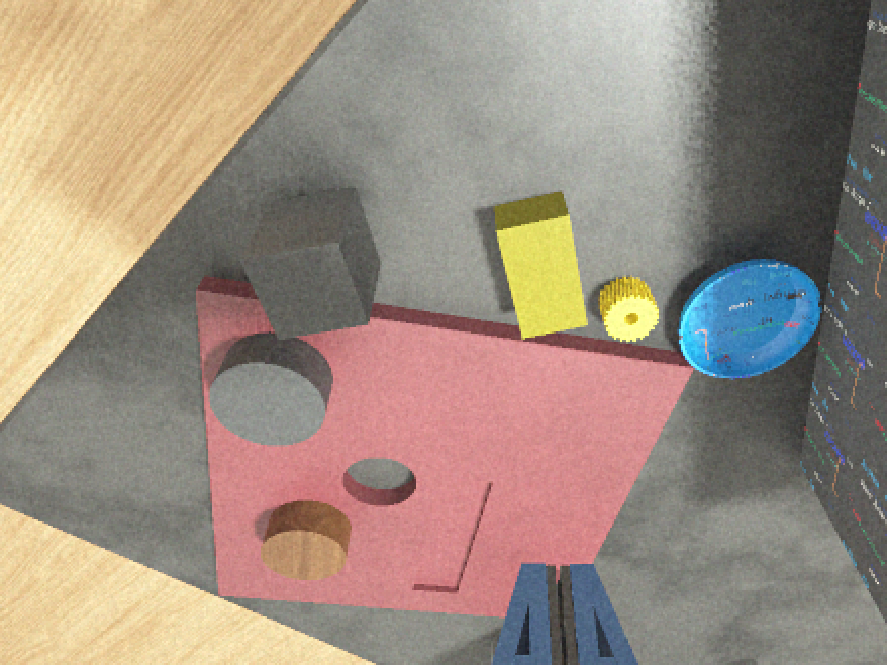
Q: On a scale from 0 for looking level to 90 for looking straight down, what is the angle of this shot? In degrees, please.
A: 54
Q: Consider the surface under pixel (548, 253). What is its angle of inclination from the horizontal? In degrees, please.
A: 0
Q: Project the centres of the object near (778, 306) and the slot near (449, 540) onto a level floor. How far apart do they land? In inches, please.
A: 7
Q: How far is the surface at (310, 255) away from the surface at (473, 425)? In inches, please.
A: 4
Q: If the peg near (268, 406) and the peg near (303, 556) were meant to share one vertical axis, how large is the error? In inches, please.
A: 4
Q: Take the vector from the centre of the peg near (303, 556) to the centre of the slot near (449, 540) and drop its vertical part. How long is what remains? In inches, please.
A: 3
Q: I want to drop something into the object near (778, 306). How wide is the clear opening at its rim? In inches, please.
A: 2
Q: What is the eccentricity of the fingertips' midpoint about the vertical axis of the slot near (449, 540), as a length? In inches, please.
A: 7
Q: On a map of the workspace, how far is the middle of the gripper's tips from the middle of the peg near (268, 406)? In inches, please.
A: 4
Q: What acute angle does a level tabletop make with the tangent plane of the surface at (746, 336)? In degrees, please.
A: 0
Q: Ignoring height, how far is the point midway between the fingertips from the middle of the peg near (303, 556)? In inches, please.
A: 7
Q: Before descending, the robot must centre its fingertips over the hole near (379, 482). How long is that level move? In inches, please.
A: 5
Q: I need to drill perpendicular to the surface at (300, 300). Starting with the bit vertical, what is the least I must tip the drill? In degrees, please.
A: 0
